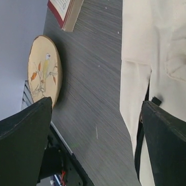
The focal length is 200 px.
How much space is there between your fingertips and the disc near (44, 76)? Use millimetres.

406 mm

